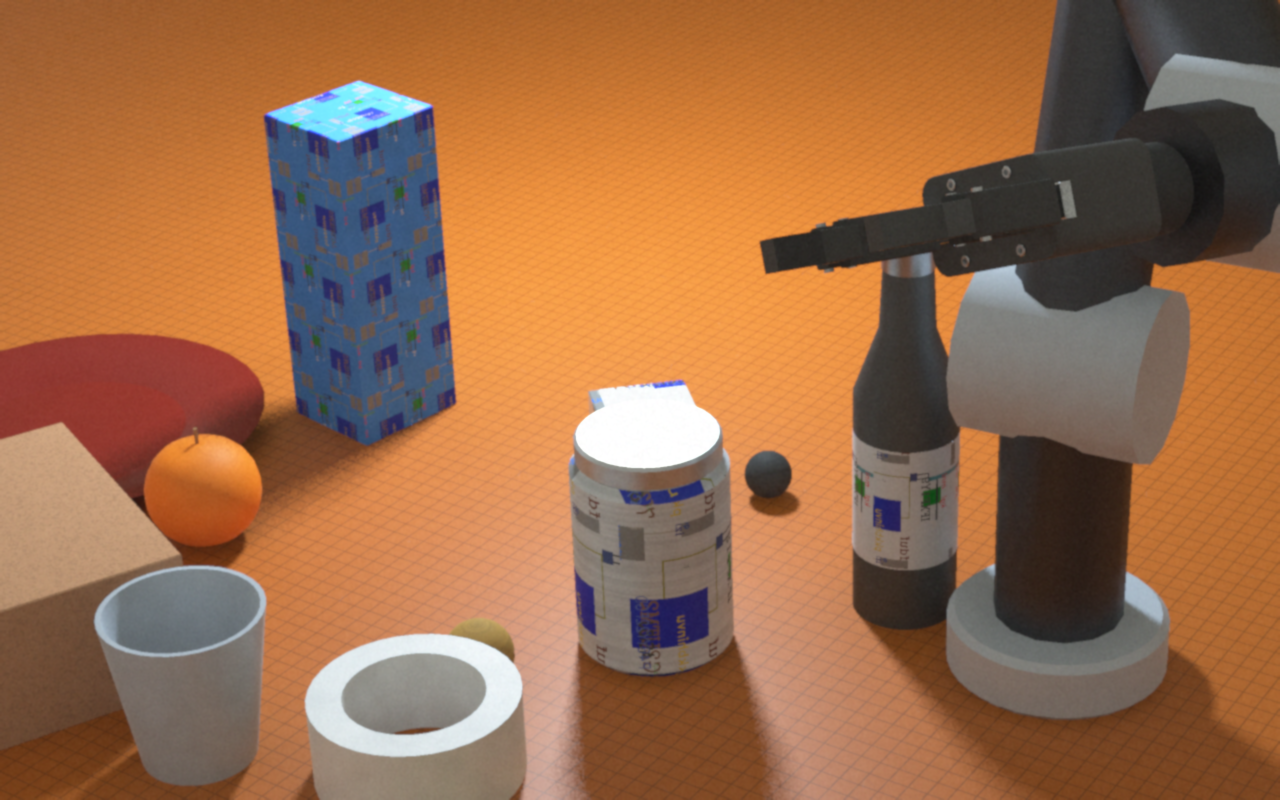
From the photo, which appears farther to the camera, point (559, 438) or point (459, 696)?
point (559, 438)

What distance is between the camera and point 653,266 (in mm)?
1900

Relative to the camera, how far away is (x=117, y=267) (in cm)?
193.5

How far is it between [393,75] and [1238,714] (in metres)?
1.177

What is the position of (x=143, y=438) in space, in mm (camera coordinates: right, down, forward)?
(-329, 25, 1676)

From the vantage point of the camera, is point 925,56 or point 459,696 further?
point 925,56

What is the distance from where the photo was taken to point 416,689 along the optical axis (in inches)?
53.64

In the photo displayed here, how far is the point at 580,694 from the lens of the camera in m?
1.397

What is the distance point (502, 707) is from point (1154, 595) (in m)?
0.372

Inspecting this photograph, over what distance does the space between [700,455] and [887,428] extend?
10.8cm

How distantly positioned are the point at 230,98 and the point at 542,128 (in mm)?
299

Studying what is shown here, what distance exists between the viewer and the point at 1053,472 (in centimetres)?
131.5

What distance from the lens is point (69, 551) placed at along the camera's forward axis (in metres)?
1.388

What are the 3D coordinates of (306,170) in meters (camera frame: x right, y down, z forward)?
(-0.211, -0.145, 1.598)

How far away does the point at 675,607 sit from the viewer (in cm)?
138.3

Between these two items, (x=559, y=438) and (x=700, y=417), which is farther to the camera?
(x=559, y=438)

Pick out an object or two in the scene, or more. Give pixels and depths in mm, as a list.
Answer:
- jar (652, 537): 1361 mm
- cup (194, 691): 1297 mm

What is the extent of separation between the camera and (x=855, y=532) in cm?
143.8
